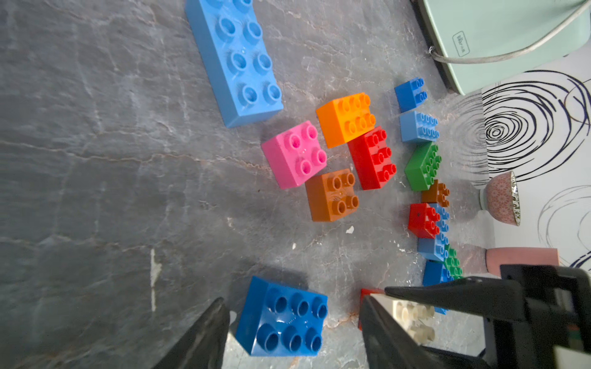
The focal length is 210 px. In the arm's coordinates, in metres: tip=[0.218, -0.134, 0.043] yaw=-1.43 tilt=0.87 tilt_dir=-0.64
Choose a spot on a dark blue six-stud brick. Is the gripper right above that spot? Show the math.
Dark blue six-stud brick: pixel (283, 316)
Spot straight below the gripper: (272, 292)
Offset right in the image ≈ 0.006 m
Offset up in the image ≈ -0.013 m
Image right, in the arm's axes = (cos(yaw), sin(yaw)) = (cos(-1.43), sin(-1.43)) = (0.140, -0.990)
Image up, in the arm's axes = (-sin(yaw), cos(yaw)) = (0.990, 0.140)
Move = offset right · image right + offset up · image up = 0.006 · (0.140, -0.990) + (-0.013) · (0.990, 0.140) = (-0.012, -0.008) m
New position = tip + move = (0.218, -0.134) + (-0.012, -0.008) = (0.206, -0.142) m
Distance to move = √((-0.012)² + (-0.008)²) = 0.014 m
Lined up (within 0.02 m)? 0.014 < 0.02, so yes
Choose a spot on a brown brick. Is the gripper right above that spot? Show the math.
Brown brick: pixel (330, 194)
Spot straight below the gripper: (272, 292)
Offset right in the image ≈ 0.048 m
Offset up in the image ≈ 0.050 m
Image right, in the arm's axes = (cos(yaw), sin(yaw)) = (cos(-1.43), sin(-1.43)) = (0.140, -0.990)
Image up, in the arm's axes = (-sin(yaw), cos(yaw)) = (0.990, 0.140)
Move = offset right · image right + offset up · image up = 0.048 · (0.140, -0.990) + 0.050 · (0.990, 0.140) = (0.056, -0.041) m
New position = tip + move = (0.218, -0.134) + (0.056, -0.041) = (0.274, -0.175) m
Distance to move = √(0.056² + (-0.041)²) = 0.069 m
Lined up (within 0.02 m)? 0.069 ≥ 0.02, so no
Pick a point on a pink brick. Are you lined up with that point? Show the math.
Pink brick: pixel (292, 153)
Spot straight below the gripper: (272, 292)
Offset right in the image ≈ 0.015 m
Offset up in the image ≈ 0.072 m
Image right, in the arm's axes = (cos(yaw), sin(yaw)) = (cos(-1.43), sin(-1.43)) = (0.140, -0.990)
Image up, in the arm's axes = (-sin(yaw), cos(yaw)) = (0.990, 0.140)
Move = offset right · image right + offset up · image up = 0.015 · (0.140, -0.990) + 0.072 · (0.990, 0.140) = (0.073, -0.005) m
New position = tip + move = (0.218, -0.134) + (0.073, -0.005) = (0.291, -0.139) m
Distance to move = √(0.073² + (-0.005)²) = 0.073 m
Lined up (within 0.02 m)? 0.073 ≥ 0.02, so no
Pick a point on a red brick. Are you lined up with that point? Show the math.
Red brick: pixel (372, 158)
Spot straight below the gripper: (272, 292)
Offset right in the image ≈ 0.107 m
Offset up in the image ≈ 0.083 m
Image right, in the arm's axes = (cos(yaw), sin(yaw)) = (cos(-1.43), sin(-1.43)) = (0.140, -0.990)
Image up, in the arm's axes = (-sin(yaw), cos(yaw)) = (0.990, 0.140)
Move = offset right · image right + offset up · image up = 0.107 · (0.140, -0.990) + 0.083 · (0.990, 0.140) = (0.097, -0.094) m
New position = tip + move = (0.218, -0.134) + (0.097, -0.094) = (0.315, -0.228) m
Distance to move = √(0.097² + (-0.094)²) = 0.135 m
Lined up (within 0.02 m)? 0.135 ≥ 0.02, so no
